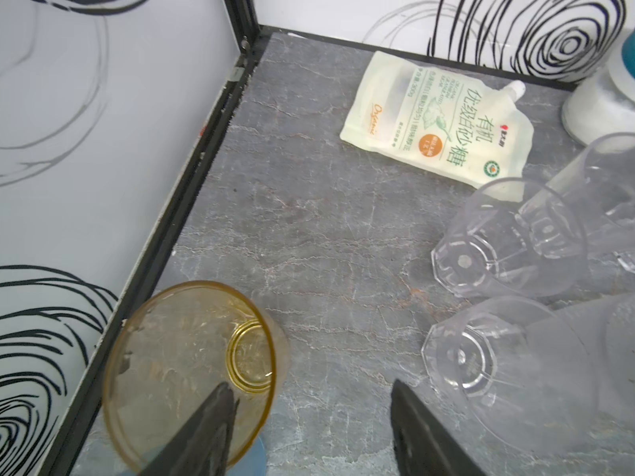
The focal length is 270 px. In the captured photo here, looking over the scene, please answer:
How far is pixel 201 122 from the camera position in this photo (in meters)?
0.389

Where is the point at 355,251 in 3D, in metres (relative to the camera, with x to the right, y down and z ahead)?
(0.040, 0.014, 0.285)

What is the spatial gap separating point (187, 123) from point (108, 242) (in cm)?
17.6

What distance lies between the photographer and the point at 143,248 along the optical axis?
34.1 cm

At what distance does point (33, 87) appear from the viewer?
20.1 centimetres

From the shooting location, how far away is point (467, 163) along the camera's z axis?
30.0cm

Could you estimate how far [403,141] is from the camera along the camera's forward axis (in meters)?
0.312

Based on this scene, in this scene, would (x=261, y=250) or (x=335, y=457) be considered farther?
(x=261, y=250)

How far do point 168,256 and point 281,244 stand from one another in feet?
0.414

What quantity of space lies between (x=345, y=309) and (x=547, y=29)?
1.315 ft

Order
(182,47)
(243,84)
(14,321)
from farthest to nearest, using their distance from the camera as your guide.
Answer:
(243,84) → (182,47) → (14,321)

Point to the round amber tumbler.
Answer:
[181, 350]

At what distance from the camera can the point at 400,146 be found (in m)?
0.311

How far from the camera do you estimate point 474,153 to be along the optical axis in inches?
11.83

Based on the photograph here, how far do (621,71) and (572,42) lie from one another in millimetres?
116

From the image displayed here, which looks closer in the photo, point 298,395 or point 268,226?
point 298,395

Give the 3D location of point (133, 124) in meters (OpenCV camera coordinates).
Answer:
(-0.201, -0.115, 0.288)

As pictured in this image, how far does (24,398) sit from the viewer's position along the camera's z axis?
0.247m
